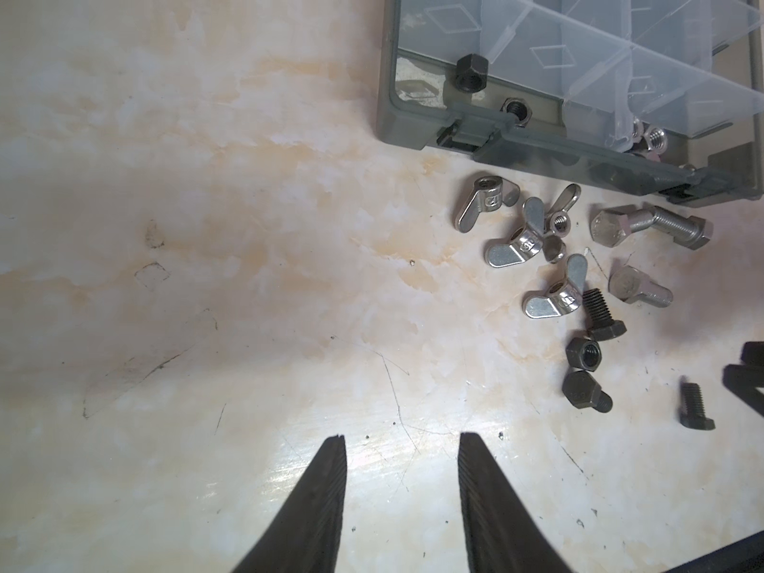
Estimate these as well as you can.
1. Are my fingertips within 48 centimetres of the small black hex nut at (472,66)?
yes
2. I need to center on the black bolt at (606,329). Shift left or right?
right
3. With 17 centimetres more along my pointing direction, would I still be short of the black bolt at (606,329)?
no
